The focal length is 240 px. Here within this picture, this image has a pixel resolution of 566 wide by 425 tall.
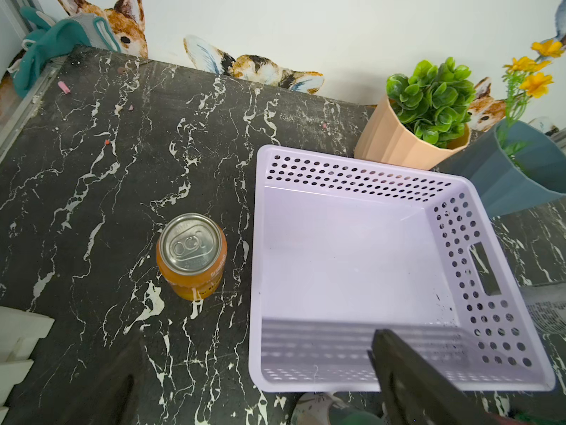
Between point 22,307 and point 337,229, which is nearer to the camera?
point 22,307

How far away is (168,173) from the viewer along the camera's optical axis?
348 mm

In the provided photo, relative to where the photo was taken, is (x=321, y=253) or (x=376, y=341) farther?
(x=321, y=253)

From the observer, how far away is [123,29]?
41.0 centimetres

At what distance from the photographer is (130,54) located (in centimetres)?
44.5

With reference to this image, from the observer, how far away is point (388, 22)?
0.43m

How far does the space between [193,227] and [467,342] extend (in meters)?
0.41

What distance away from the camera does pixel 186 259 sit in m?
0.20

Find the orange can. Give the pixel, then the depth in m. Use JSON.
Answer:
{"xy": [192, 255], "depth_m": 0.200}

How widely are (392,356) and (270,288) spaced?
0.807 ft

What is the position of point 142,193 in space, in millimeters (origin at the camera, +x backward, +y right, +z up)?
(-324, -203, 26)

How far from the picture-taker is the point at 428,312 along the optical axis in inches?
14.67

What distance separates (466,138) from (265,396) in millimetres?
425

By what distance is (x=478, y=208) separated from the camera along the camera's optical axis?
0.38 meters

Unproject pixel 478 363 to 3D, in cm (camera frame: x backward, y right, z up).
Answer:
(-34.9, 26.0, -18.8)

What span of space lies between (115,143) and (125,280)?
0.20m

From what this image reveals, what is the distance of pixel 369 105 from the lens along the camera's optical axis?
1.886 ft

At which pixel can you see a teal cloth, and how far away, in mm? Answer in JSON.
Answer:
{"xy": [47, 45], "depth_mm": 356}

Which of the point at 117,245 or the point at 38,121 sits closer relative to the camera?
the point at 117,245
